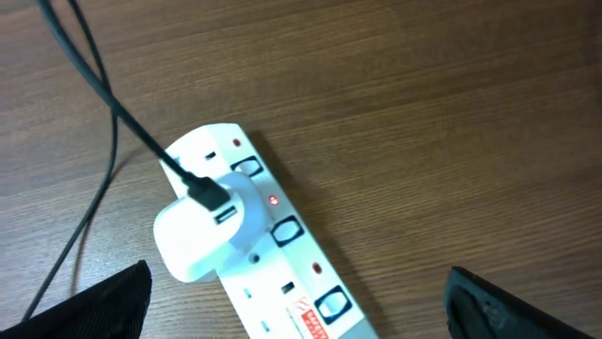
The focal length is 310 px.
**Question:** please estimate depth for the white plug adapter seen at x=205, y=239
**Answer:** 0.173 m

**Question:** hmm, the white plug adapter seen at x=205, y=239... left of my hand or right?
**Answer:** Left

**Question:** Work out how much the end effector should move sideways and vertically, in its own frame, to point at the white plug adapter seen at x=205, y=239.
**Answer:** Left by 0.053 m, then down by 0.037 m

